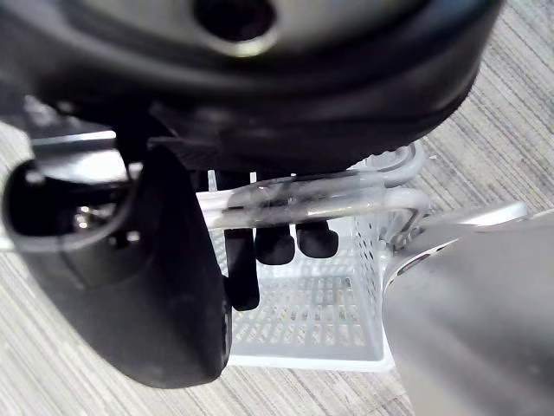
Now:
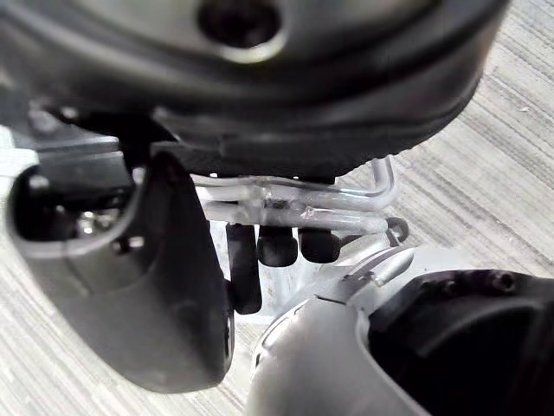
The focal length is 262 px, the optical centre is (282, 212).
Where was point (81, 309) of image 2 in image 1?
on the gripper
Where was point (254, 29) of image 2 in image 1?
on the gripper
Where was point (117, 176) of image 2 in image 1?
moved
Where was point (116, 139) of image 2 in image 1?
moved
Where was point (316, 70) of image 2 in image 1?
on the gripper
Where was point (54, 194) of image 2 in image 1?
on the gripper
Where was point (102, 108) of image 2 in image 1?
on the gripper
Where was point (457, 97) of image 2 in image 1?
on the gripper
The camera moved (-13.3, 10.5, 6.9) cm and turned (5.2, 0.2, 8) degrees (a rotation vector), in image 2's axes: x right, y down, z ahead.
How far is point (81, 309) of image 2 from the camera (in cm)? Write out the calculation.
In image 1: it moves with the camera, so can't triangulate
Estimated depth ≈ 5.6 cm
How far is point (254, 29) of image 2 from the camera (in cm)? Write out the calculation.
In image 1: it moves with the camera, so can't triangulate
Estimated depth ≈ 3.9 cm
